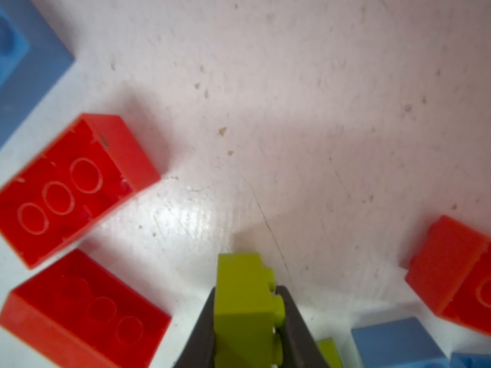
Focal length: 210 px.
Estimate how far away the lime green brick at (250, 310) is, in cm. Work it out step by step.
True size ≈ 2.4 cm
Endpoints: (214, 310), (284, 310)
Size in pixels = 284 − 214 = 70 px
Distance from the camera = focal length × true size ÷ size in pixels = 210 × 2.4 ÷ 70 = 7.2 cm
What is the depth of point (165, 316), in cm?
11.7
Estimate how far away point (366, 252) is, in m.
0.099
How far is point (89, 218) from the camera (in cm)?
8.5
